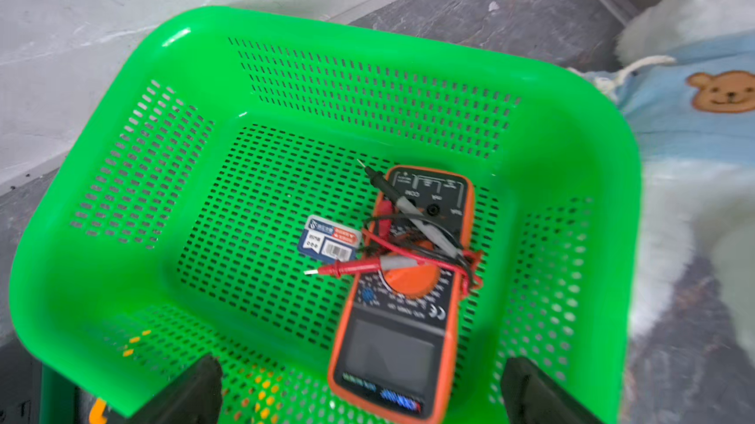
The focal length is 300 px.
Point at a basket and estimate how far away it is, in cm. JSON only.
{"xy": [373, 45], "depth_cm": 21.4}
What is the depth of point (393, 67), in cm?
21.7
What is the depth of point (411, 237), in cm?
21.7
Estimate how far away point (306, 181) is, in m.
0.291
